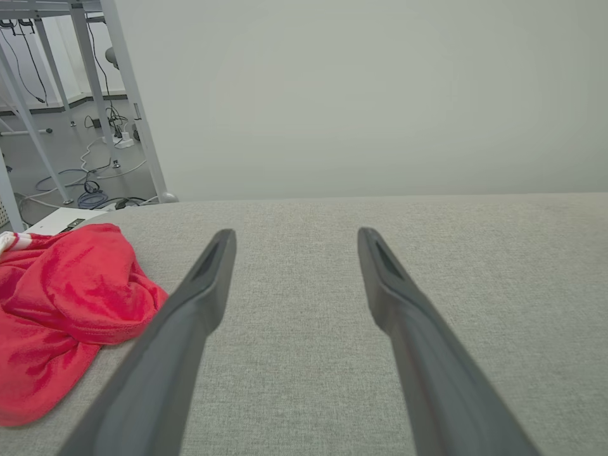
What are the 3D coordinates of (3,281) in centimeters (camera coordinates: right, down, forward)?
(-24.7, 4.5, 23.2)

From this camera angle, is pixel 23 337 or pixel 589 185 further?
pixel 589 185

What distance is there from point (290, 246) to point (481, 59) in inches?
19.59

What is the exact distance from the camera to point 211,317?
0.08 metres

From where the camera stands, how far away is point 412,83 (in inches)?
22.64

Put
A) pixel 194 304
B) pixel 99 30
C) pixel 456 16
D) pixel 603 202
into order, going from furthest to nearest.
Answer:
1. pixel 99 30
2. pixel 456 16
3. pixel 603 202
4. pixel 194 304

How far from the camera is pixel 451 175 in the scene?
683 mm

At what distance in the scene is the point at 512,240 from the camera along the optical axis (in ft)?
1.19

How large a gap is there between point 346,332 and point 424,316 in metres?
0.20

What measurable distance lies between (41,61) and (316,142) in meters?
2.61

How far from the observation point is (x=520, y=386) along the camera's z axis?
0.743 ft

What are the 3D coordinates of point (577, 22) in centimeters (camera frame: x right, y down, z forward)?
(46.2, -34.6, 51.2)

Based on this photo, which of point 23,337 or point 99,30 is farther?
point 99,30

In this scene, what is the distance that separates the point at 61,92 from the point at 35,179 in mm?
1077

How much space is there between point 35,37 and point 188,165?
2340 mm

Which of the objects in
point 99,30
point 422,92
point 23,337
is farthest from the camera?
point 99,30

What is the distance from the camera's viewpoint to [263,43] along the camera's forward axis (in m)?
0.54

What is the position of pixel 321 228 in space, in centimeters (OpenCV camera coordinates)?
(2.1, 0.0, 38.6)

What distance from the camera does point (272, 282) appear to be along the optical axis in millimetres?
309

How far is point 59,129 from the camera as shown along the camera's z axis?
6.770 feet

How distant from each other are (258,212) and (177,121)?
348 millimetres

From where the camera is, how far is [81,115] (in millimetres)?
2295

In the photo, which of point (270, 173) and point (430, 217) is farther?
point (270, 173)
